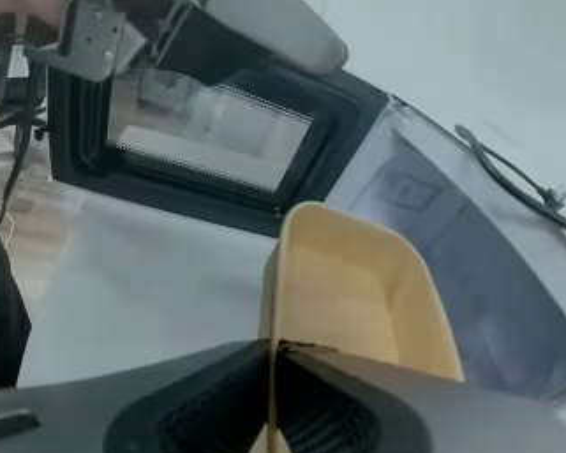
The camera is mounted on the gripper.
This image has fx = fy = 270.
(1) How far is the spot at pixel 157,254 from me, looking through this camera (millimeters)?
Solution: 292
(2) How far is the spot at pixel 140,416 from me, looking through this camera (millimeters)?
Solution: 50
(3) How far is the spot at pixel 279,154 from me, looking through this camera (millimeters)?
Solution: 294
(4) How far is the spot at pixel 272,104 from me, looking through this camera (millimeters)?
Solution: 250
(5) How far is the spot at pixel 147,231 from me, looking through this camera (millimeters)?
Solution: 301
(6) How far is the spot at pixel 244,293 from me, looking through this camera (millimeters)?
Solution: 312
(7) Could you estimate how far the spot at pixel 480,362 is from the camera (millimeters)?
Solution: 360
